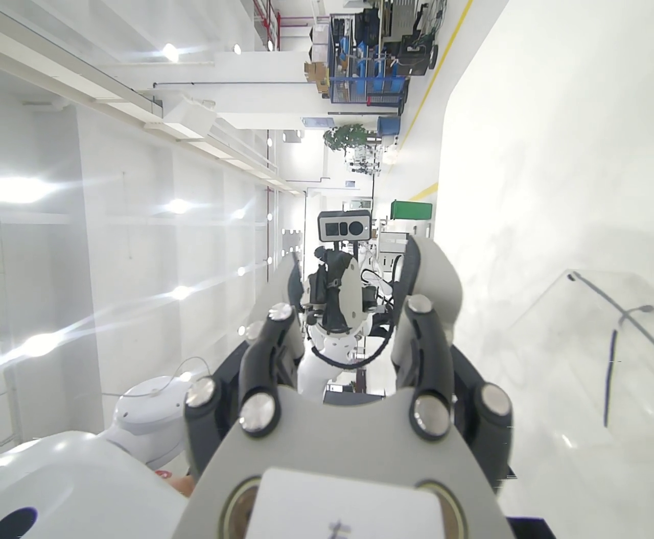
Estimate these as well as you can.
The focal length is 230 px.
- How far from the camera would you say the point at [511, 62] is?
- 30.3 centimeters
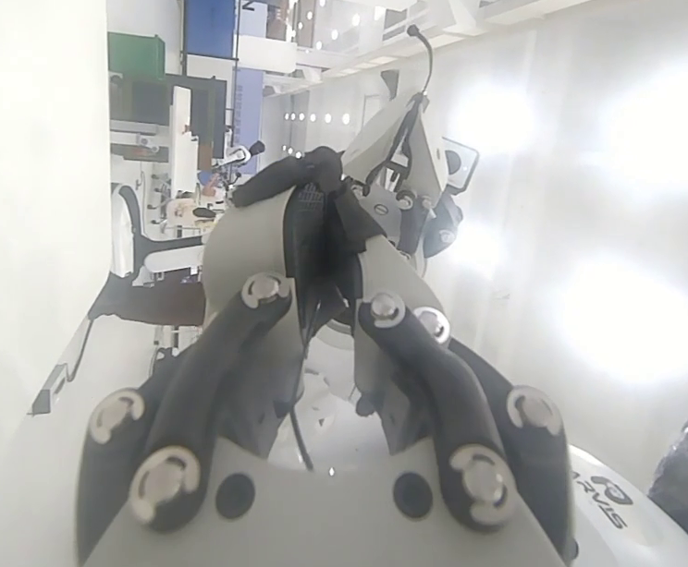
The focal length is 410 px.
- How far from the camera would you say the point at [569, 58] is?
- 364.5 centimeters
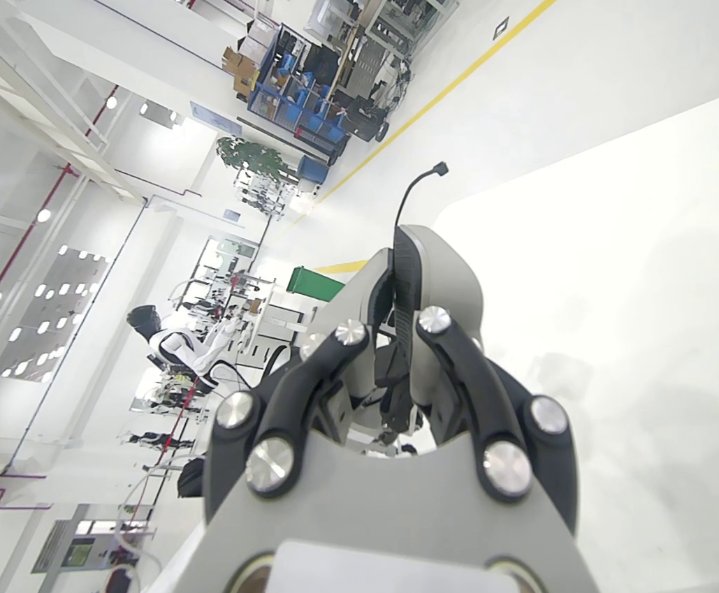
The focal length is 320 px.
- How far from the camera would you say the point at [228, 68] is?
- 429.5 centimeters
